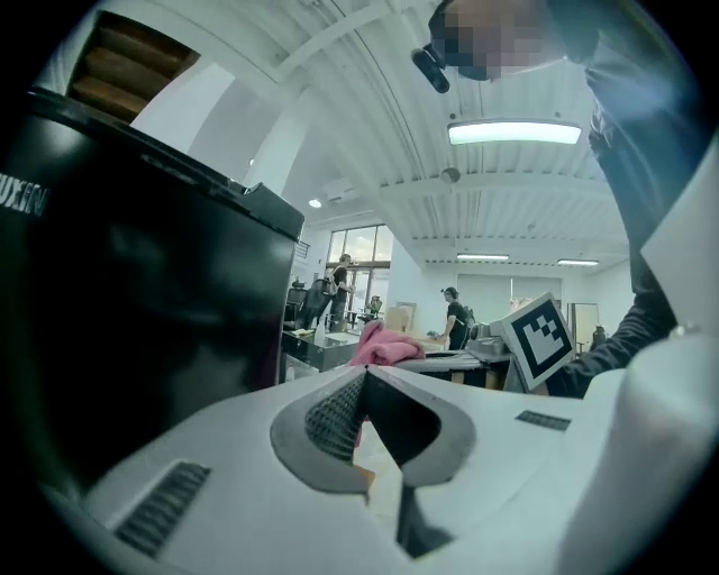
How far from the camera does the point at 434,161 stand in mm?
1696

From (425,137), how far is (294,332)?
226.0cm

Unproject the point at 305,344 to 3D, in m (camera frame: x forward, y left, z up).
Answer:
(1.091, 0.400, -0.438)

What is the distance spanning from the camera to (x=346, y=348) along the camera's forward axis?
1.13 metres

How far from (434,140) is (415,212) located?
148.7cm

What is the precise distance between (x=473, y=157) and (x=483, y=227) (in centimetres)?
175.9

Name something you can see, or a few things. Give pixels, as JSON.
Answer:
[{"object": "cloth", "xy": [382, 346]}]

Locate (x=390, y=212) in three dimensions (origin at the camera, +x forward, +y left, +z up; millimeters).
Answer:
(2672, -449, 1126)

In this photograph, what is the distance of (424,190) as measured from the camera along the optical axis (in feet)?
6.66

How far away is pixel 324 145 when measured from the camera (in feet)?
4.73

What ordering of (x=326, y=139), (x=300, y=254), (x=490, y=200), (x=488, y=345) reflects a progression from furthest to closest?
(x=300, y=254) > (x=490, y=200) > (x=326, y=139) > (x=488, y=345)

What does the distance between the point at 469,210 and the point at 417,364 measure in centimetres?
315.0

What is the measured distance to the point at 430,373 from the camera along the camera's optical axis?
5.63 inches

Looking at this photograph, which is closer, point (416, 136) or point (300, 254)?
point (416, 136)

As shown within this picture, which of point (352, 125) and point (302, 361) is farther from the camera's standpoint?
point (352, 125)

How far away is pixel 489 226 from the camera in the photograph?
8.891 ft

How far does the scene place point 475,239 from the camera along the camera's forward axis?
3267mm

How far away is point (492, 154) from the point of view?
1.33 m
